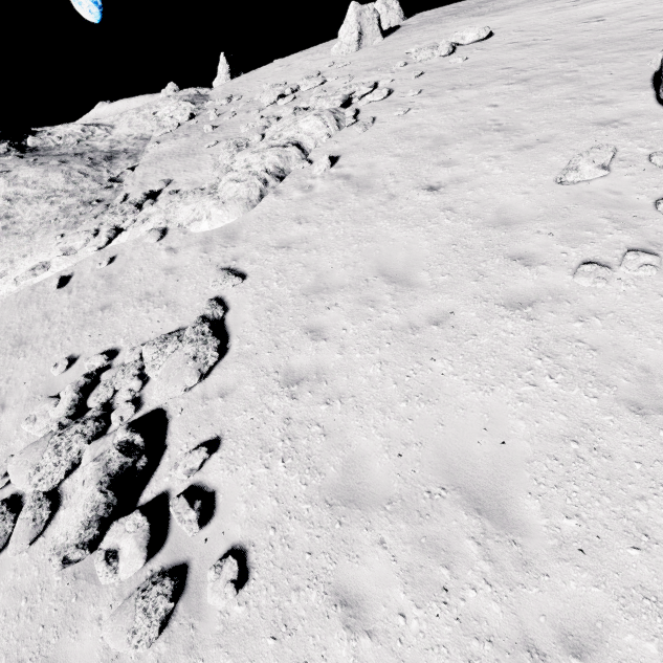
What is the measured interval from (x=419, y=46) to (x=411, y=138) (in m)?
11.7

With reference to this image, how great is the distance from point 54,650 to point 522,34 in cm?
2285

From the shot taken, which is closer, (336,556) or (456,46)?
(336,556)

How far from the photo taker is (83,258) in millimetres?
12279

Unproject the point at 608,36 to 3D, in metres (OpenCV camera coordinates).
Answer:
(9.31, -9.94, 11.28)

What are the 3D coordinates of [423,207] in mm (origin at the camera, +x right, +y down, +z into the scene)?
(2239, -2999, 8134)

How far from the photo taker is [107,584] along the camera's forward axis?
5016mm

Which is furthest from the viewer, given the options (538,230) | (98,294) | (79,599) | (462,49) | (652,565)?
(462,49)

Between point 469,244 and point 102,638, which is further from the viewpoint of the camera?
point 469,244

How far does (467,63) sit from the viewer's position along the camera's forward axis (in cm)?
1361

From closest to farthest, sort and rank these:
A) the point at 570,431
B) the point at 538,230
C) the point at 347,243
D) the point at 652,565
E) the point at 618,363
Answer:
the point at 652,565, the point at 570,431, the point at 618,363, the point at 538,230, the point at 347,243

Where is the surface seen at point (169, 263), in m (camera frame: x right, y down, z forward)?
(-4.93, -2.07, 10.19)

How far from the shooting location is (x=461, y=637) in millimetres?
3588

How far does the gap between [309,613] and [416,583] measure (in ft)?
4.46

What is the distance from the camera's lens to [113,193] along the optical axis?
52.3 feet

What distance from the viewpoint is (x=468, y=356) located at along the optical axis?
5.42 metres

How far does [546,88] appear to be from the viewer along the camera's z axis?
33.0ft

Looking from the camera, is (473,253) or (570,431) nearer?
(570,431)

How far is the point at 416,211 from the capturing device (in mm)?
8142

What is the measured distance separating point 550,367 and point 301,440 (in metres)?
3.96

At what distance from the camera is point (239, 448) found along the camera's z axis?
5679 mm

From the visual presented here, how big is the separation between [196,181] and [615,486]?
51.4ft

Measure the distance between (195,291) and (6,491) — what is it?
5530 millimetres
